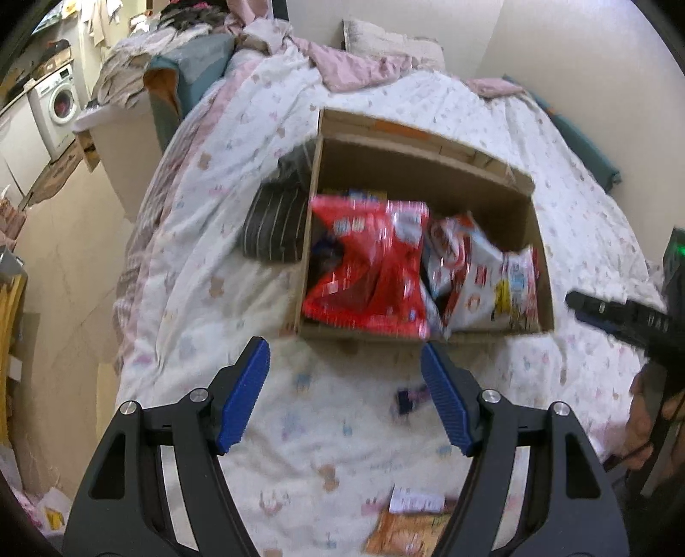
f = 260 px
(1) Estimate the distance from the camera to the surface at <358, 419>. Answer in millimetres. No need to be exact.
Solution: About 227 mm
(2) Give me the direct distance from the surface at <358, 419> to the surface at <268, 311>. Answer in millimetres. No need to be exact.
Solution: About 145 mm
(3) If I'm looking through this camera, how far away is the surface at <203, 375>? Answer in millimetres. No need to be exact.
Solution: About 217 mm
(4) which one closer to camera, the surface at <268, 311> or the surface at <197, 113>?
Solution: The surface at <268, 311>
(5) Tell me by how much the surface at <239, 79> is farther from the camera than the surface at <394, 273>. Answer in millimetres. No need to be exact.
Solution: About 165 mm
